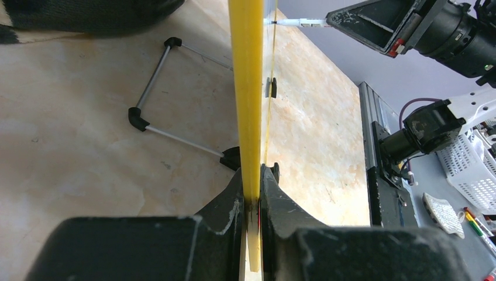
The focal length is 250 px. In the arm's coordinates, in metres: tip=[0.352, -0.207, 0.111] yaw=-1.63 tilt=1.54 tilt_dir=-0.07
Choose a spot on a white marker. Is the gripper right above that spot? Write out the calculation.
White marker: at (310, 21)
Where the gripper would land: (188, 226)
Offset right in the image ≈ 0.076 m
Offset up in the image ≈ 0.236 m
Image right, in the arm's axes = (cos(yaw), sin(yaw)) = (cos(-1.63), sin(-1.63)) = (-0.059, -0.998)
Image up, in the arm's axes = (-sin(yaw), cos(yaw)) = (0.998, -0.059)
Move = offset right × image right + offset up × image up = 0.076 × (-0.059, -0.998) + 0.236 × (0.998, -0.059) = (0.231, -0.090) m
Goal = tip + move = (0.352, -0.207) + (0.231, -0.090) = (0.583, -0.297) m
Distance to move = √(0.231² + (-0.090)²) = 0.248 m
Lined up (within 0.02 m)? 0.248 ≥ 0.02, so no
